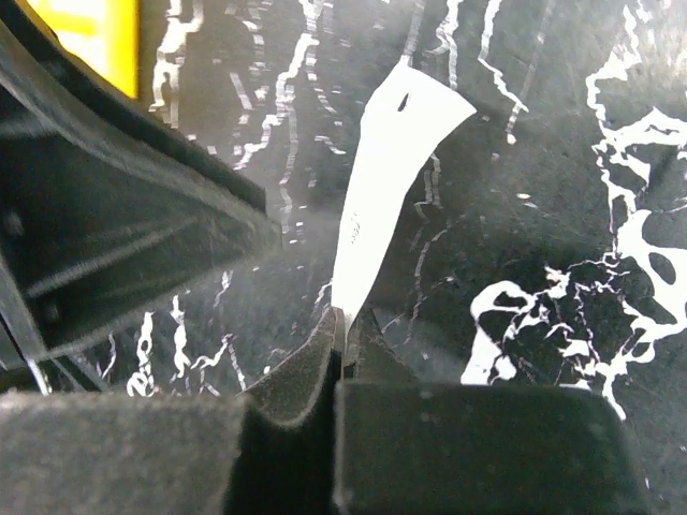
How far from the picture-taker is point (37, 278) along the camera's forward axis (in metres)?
0.12

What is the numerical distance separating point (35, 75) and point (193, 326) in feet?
0.61

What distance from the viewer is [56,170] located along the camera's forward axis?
112 mm

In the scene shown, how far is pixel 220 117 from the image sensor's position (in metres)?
0.21

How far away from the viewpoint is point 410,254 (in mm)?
170

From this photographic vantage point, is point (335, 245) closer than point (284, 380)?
No

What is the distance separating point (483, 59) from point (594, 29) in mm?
31

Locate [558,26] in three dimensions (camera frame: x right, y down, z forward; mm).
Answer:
(59, -64, 124)

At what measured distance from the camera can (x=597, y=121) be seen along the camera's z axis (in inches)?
4.86

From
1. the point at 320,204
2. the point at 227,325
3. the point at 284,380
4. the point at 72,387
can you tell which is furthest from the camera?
the point at 72,387

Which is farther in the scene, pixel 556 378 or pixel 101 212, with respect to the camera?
pixel 556 378

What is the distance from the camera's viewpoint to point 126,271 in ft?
0.46

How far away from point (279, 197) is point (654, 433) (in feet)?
0.53

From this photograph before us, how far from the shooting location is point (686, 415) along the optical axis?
126 millimetres

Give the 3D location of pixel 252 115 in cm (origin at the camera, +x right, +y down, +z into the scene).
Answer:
(-3.8, -6.0, 20.1)

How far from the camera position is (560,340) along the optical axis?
0.470ft

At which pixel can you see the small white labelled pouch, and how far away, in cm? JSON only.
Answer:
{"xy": [389, 182], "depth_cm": 16.6}

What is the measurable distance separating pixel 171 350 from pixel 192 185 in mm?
182
